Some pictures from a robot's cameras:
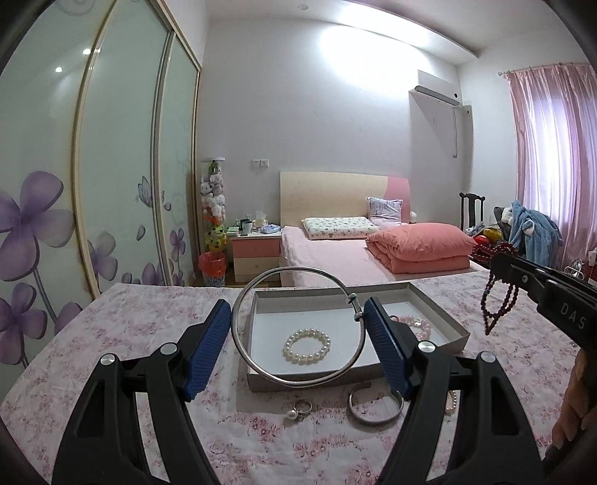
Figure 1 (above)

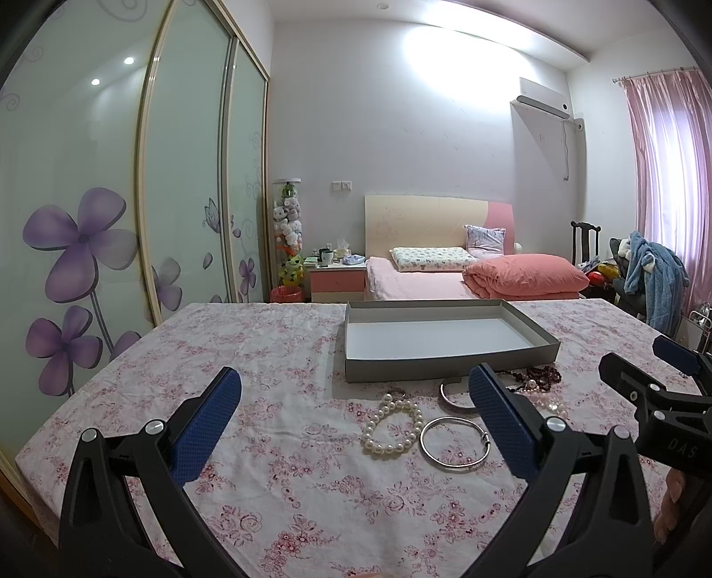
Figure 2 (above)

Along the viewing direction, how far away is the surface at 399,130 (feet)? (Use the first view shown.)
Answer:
7.6 feet
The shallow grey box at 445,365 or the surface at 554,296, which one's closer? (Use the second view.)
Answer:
the shallow grey box at 445,365
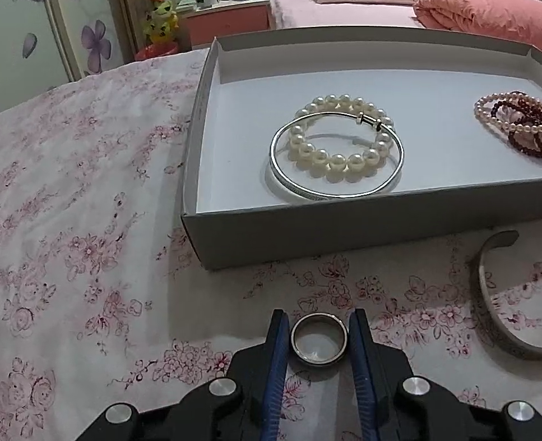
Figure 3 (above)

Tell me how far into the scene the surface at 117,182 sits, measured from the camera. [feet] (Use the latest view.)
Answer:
0.7 feet
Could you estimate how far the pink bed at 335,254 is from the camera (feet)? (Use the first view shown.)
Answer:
5.4 feet
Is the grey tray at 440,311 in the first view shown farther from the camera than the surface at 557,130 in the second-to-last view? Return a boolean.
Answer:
false
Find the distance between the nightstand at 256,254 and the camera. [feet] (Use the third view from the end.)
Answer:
6.9 feet
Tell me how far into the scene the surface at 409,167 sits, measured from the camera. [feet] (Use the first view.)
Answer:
8.0 feet
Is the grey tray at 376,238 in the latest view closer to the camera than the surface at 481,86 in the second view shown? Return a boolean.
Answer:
true
